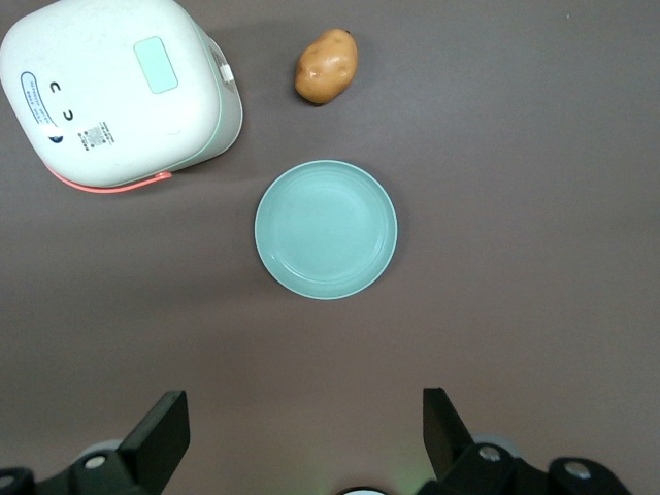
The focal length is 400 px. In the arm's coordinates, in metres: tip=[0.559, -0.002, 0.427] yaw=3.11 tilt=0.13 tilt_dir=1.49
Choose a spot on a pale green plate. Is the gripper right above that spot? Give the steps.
Pale green plate: at (327, 228)
Going straight down, the gripper lands at: (330, 210)
Error right in the picture ≈ -0.004 m
Error up in the picture ≈ -0.025 m
Picture right, in the arm's axes = (cos(yaw), sin(yaw)) = (cos(3.11), sin(3.11)) = (-1.000, 0.032)
Picture up, in the arm's axes = (-sin(yaw), cos(yaw)) = (-0.032, -1.000)
Move = error right × picture right + error up × picture up = -0.004 × (-1.000, 0.032) + (-0.025) × (-0.032, -1.000) = (0.005, 0.025) m
Goal = tip + move = (0.559, -0.002) + (0.005, 0.025) = (0.564, 0.023) m
Distance to move = √(0.005² + 0.025²) = 0.025 m
Lined up (within 0.02 m)? 0.025 ≥ 0.02, so no
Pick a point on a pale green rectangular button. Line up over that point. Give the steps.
Pale green rectangular button: at (158, 63)
Going straight down, the gripper lands at: (330, 210)
Error right in the picture ≈ -0.145 m
Error up in the picture ≈ 0.164 m
Picture right, in the arm's axes = (cos(yaw), sin(yaw)) = (cos(3.11), sin(3.11)) = (-1.000, 0.032)
Picture up, in the arm's axes = (-sin(yaw), cos(yaw)) = (-0.032, -1.000)
Move = error right × picture right + error up × picture up = -0.145 × (-1.000, 0.032) + 0.164 × (-0.032, -1.000) = (0.140, -0.169) m
Goal = tip + move = (0.559, -0.002) + (0.140, -0.169) = (0.699, -0.171) m
Distance to move = √(0.140² + (-0.169)²) = 0.219 m
Lined up before moving (within 0.02 m)? 0.219 ≥ 0.02, so no
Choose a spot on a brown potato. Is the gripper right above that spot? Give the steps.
Brown potato: at (327, 67)
Going straight down, the gripper lands at: (330, 210)
Error right in the picture ≈ 0.002 m
Error up in the picture ≈ 0.180 m
Picture right, in the arm's axes = (cos(yaw), sin(yaw)) = (cos(3.11), sin(3.11)) = (-1.000, 0.032)
Picture up, in the arm's axes = (-sin(yaw), cos(yaw)) = (-0.032, -1.000)
Move = error right × picture right + error up × picture up = 0.002 × (-1.000, 0.032) + 0.180 × (-0.032, -1.000) = (-0.008, -0.180) m
Goal = tip + move = (0.559, -0.002) + (-0.008, -0.180) = (0.551, -0.182) m
Distance to move = √((-0.008)² + (-0.180)²) = 0.180 m
Lined up (within 0.02 m)? 0.180 ≥ 0.02, so no
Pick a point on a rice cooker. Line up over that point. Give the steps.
Rice cooker: at (119, 89)
Going straight down, the gripper lands at: (330, 210)
Error right in the picture ≈ -0.183 m
Error up in the picture ≈ 0.144 m
Picture right, in the arm's axes = (cos(yaw), sin(yaw)) = (cos(3.11), sin(3.11)) = (-1.000, 0.032)
Picture up, in the arm's axes = (-sin(yaw), cos(yaw)) = (-0.032, -1.000)
Move = error right × picture right + error up × picture up = -0.183 × (-1.000, 0.032) + 0.144 × (-0.032, -1.000) = (0.178, -0.150) m
Goal = tip + move = (0.559, -0.002) + (0.178, -0.150) = (0.737, -0.152) m
Distance to move = √(0.178² + (-0.150)²) = 0.233 m
Lined up before moving (within 0.02 m)? 0.233 ≥ 0.02, so no
